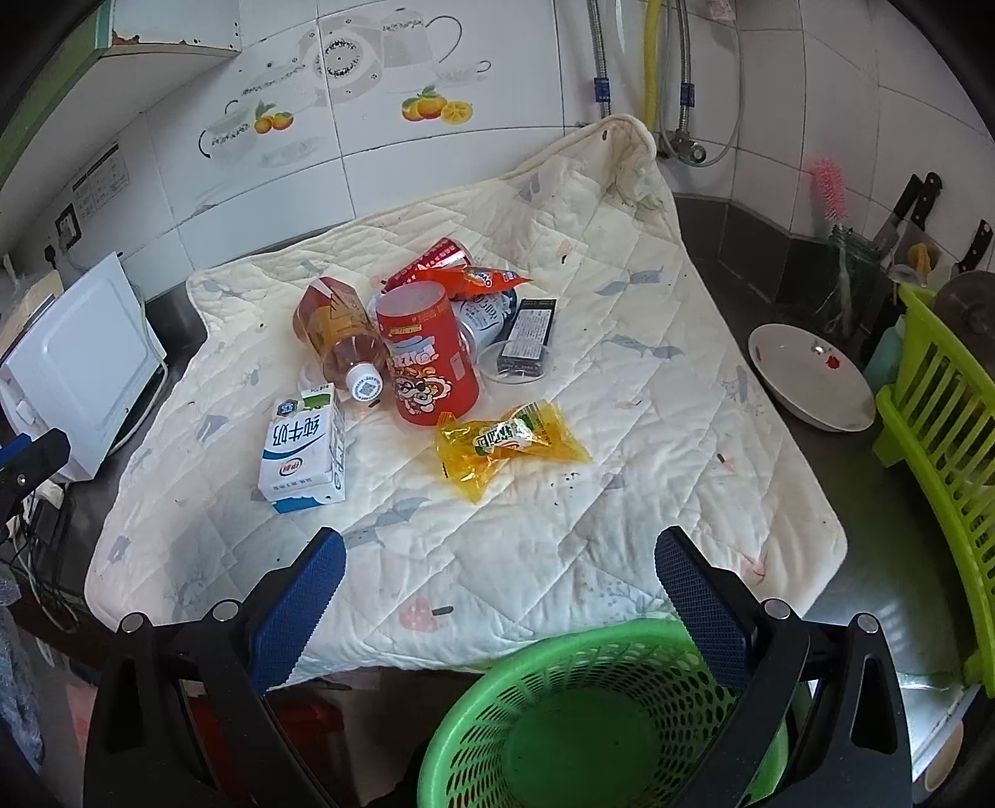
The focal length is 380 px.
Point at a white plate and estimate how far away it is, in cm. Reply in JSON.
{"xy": [808, 376], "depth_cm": 34.7}
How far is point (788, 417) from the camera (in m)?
0.31
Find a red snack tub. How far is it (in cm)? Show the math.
Pixel: (428, 351)
Edges: (391, 360), (465, 341)
Span in the image = √((465 − 391)² + (360 − 341)²) = 76 px
Actual span ≈ 6.1 cm
Depth = focal length × actual span / span in the image = 380 × 6.1 / 76 = 30.5 cm
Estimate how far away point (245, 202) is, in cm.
43.0
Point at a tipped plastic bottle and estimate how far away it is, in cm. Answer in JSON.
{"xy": [338, 333], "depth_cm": 31.8}
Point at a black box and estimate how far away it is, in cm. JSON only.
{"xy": [528, 330], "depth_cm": 39.4}
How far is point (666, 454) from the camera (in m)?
0.29
